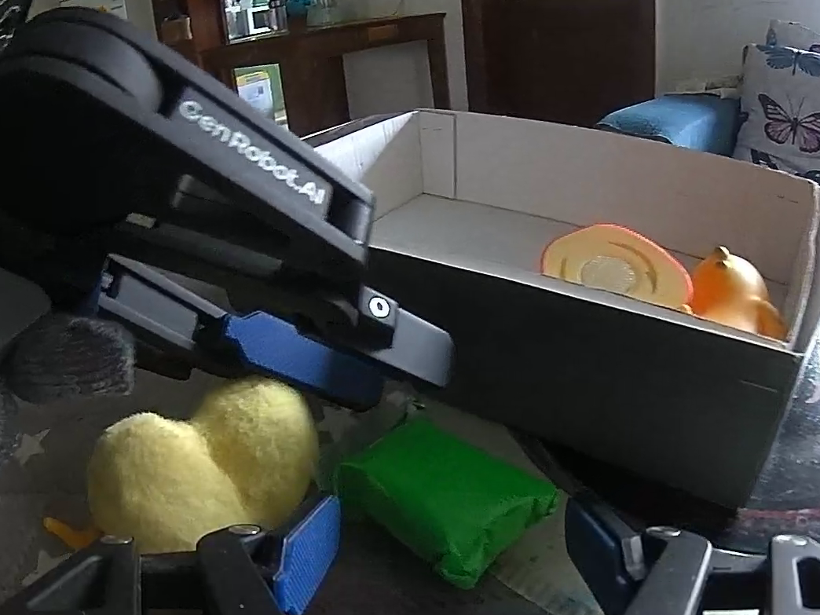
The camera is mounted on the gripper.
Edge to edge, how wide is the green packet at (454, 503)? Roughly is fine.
4 centimetres
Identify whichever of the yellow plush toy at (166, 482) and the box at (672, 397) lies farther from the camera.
the box
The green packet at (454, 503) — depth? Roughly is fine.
17 centimetres
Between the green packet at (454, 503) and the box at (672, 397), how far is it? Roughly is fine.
8 centimetres
